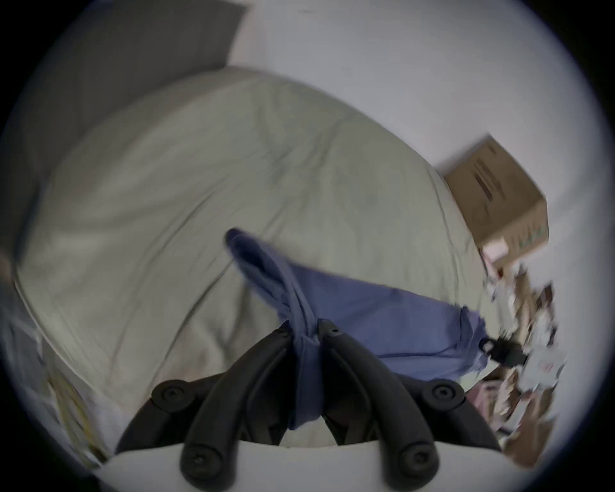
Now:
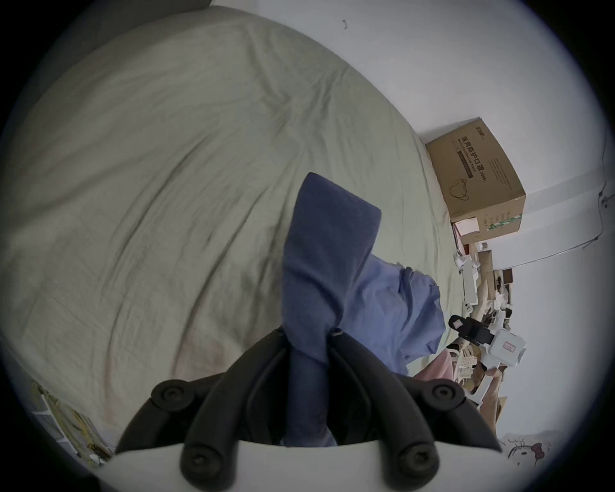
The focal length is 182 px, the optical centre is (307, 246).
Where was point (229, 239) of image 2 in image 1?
[228, 265]
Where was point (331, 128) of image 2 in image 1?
[329, 174]
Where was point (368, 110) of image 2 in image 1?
[373, 151]
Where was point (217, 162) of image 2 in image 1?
[224, 209]
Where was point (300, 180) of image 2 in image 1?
[293, 220]
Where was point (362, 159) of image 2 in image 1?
[361, 198]
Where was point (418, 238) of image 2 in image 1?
[431, 268]
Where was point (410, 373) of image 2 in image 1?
hidden
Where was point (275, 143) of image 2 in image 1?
[272, 192]
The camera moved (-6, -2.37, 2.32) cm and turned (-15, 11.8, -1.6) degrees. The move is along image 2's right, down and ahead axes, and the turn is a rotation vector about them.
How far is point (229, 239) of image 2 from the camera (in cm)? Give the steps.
Match in image 1: (228, 265)
Lens distortion: small
Without the rotation = (228, 265) rotated by (15, -11.8, 1.6) degrees = (177, 213)
Shift in x = 177 - 229 = -52 px
Pixels from centre = 177 - 307 = -130 px
Depth = (focal length * move right - pixels from centre * move ahead) / shift = (182 * (-6) - (-130) * 2.32) / (-52) = (-1092 - (-301.6)) / (-52) = -790.4 / (-52) = 15.2 cm
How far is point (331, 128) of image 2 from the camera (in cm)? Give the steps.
Match in image 1: (329, 174)
Lens distortion: too large to triangulate
Depth by eye ≈ 27.1 cm
